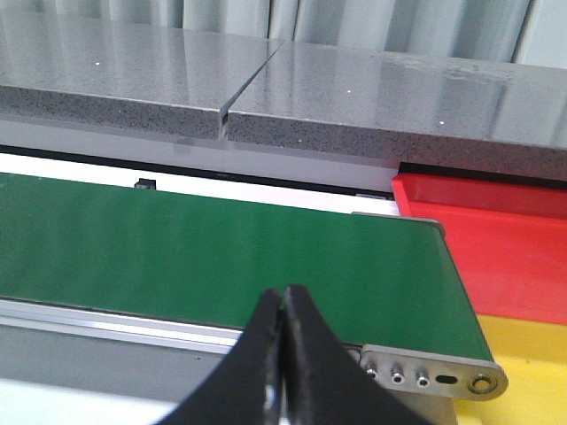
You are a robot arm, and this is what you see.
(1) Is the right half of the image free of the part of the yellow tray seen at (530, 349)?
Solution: No.
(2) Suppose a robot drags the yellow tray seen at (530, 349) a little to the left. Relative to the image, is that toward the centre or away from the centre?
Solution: Toward the centre.
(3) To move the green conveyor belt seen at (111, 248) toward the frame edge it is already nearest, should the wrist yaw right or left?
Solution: Right.
